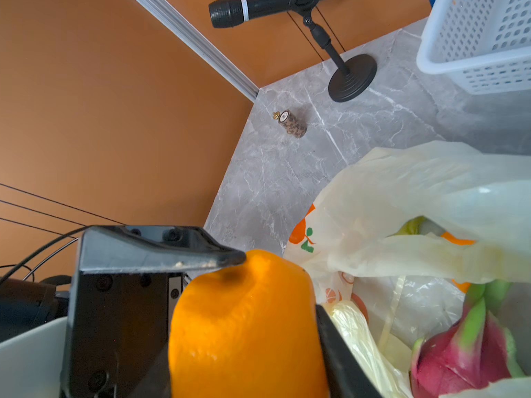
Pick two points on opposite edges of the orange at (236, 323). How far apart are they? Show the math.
Physical size ≈ 4.7 cm
Edge pixels: (170, 323), (316, 323)
Size in pixels = 316 - 170 = 146 px
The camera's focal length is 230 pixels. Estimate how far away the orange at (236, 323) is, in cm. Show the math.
Distance = focal length × physical size / size in pixels = 230 × 4.7 / 146 = 7.4 cm
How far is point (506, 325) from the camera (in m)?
0.240
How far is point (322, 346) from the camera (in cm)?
7.5
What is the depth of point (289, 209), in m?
0.539
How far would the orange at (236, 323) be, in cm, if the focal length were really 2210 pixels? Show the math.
Distance = focal length × physical size / size in pixels = 2210 × 4.7 / 146 = 71.1 cm
